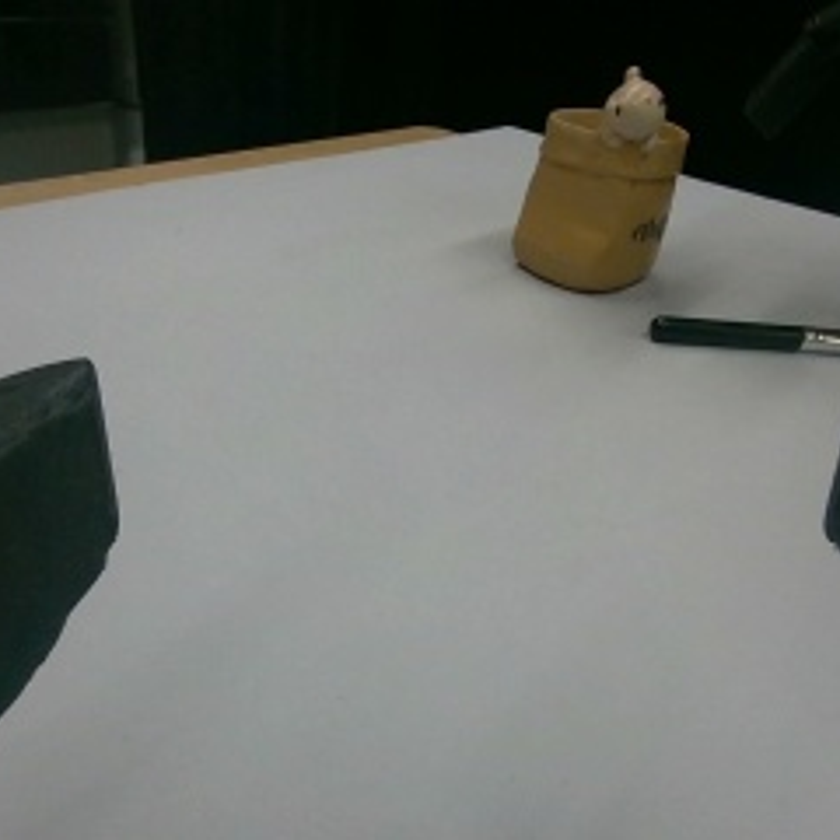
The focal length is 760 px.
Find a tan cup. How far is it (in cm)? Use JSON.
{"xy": [600, 197], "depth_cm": 37.3}
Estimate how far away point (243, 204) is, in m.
0.46
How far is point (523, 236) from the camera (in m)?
0.41
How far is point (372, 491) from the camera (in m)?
0.24
